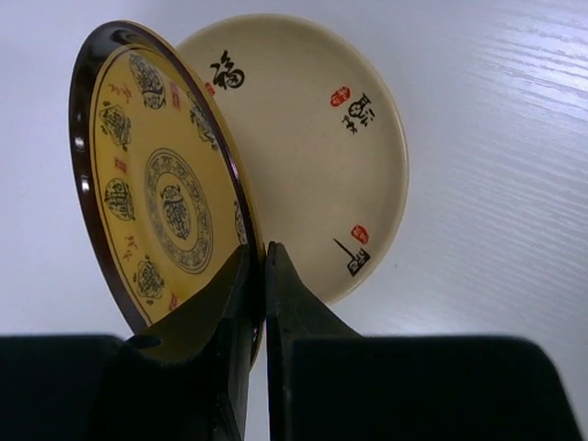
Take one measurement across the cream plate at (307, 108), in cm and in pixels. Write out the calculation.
Real size ≈ 13.2 cm
Edge pixels: (257, 15), (374, 267)
Size in the image = √((374 - 257)² + (267 - 15)²) = 278 px
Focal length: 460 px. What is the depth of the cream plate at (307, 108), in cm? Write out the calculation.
Distance from the camera = focal length · real size / size in the image = 460 · 13.2 / 278 = 21.8 cm
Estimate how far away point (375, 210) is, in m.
0.214
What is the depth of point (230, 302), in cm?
9.6
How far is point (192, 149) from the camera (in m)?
0.178
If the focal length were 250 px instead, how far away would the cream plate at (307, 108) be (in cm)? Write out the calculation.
Distance from the camera = focal length · real size / size in the image = 250 · 13.2 / 278 = 11.9 cm
